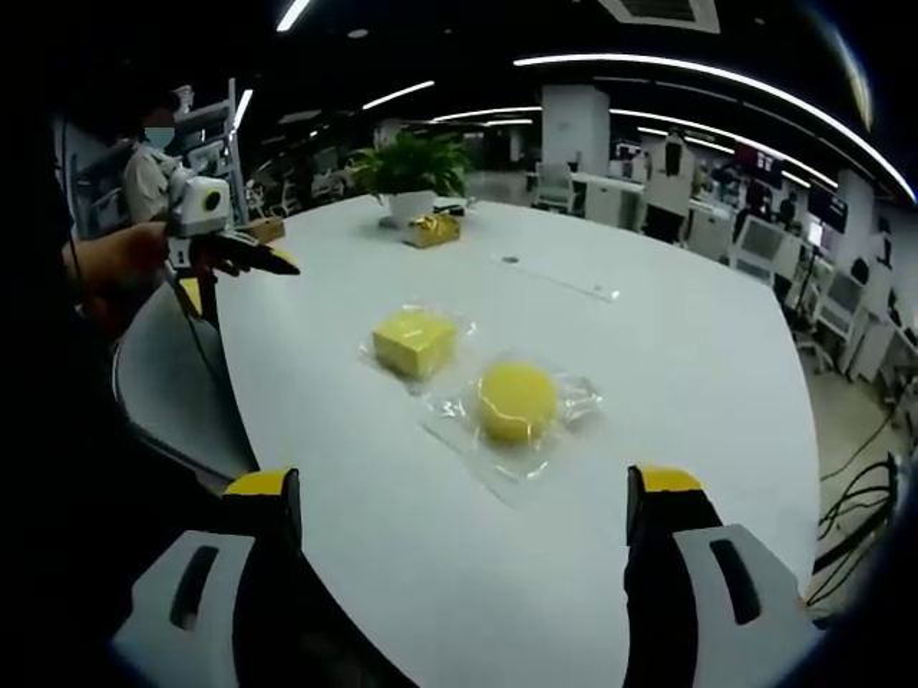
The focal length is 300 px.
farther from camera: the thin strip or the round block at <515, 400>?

The thin strip.

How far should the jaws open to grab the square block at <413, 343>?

10.2 cm.

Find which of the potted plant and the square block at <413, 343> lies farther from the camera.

The potted plant.

